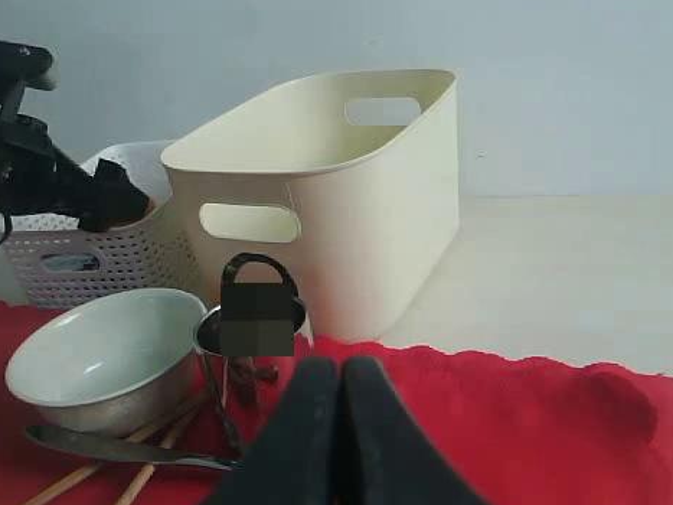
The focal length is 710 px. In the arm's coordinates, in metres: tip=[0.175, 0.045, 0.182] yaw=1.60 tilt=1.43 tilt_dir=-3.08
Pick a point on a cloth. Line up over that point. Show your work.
Cloth: at (526, 443)
Where the gripper would land: below the image
Error right in the image ≈ 0.064 m
Error up in the image ≈ 0.170 m
Image right, in the arm's axes = (cos(yaw), sin(yaw)) = (cos(1.60), sin(1.60)) = (-0.029, 1.000)
Image up, in the arm's axes = (-sin(yaw), cos(yaw)) = (-1.000, -0.029)
Move = error right × image right + error up × image up = 0.064 × (-0.029, 1.000) + 0.170 × (-1.000, -0.029) = (-0.172, 0.059) m
Goal = tip + move = (0.175, 0.045) + (-0.172, 0.059) = (0.003, 0.104) m
Length of the move = √((-0.172)² + 0.059²) = 0.182 m
Lined up before moving (within 0.02 m)? 0.182 ≥ 0.02, so no
